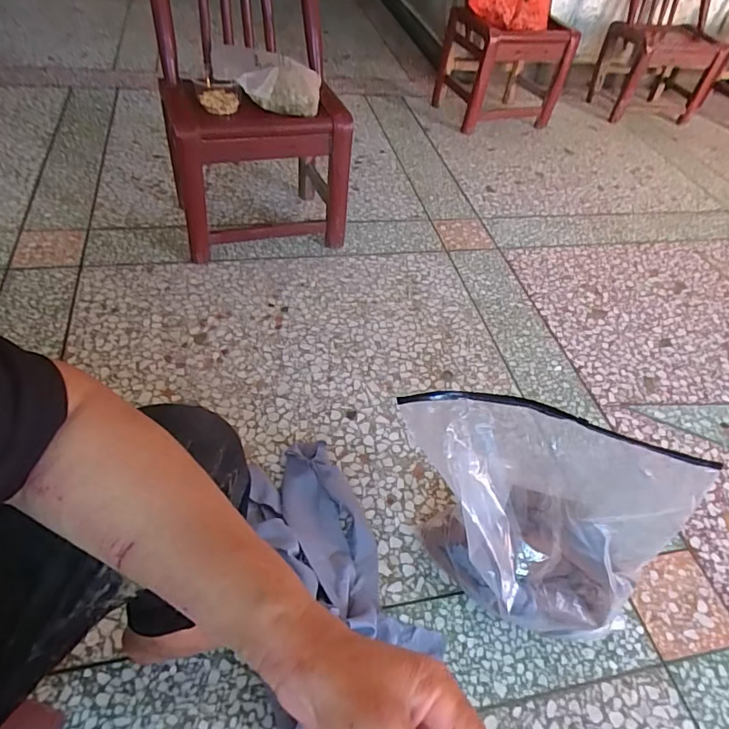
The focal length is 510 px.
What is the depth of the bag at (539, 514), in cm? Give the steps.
Opposite edges: (396, 402), (699, 504)
Real size ≈ 42.4 cm
Apparent size = sqrt((699 - 396)^2 + (504 - 402)^2) = 320 px
Distance = focal length * real size / apparent size = 510 * 42.4 / 320 = 67.6 cm
